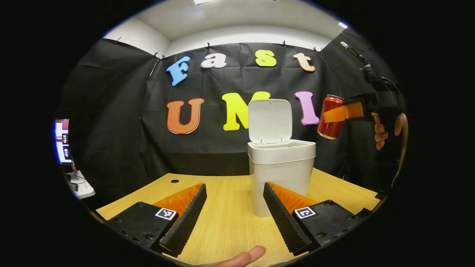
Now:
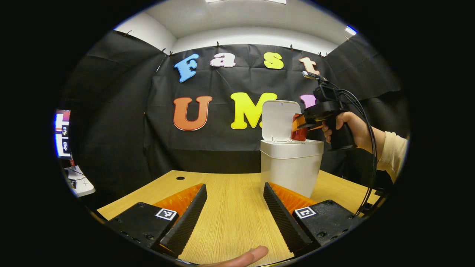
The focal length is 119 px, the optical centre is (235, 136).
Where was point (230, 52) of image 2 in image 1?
[221, 53]
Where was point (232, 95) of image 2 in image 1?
[223, 96]
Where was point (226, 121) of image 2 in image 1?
[219, 123]
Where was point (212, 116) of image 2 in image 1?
[204, 119]
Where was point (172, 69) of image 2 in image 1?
[164, 73]
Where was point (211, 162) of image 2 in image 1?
[205, 164]
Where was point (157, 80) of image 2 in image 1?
[150, 85]
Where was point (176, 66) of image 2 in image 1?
[168, 69]
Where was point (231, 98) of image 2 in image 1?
[223, 99]
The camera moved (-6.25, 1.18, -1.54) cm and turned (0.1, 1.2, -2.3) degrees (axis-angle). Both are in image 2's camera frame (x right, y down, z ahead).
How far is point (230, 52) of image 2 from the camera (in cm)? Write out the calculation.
In image 1: (221, 53)
Lens distortion: too large to triangulate
Depth ≈ 82.2 cm
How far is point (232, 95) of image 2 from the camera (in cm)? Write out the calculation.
In image 1: (223, 96)
Lens distortion: too large to triangulate
Depth ≈ 80.8 cm
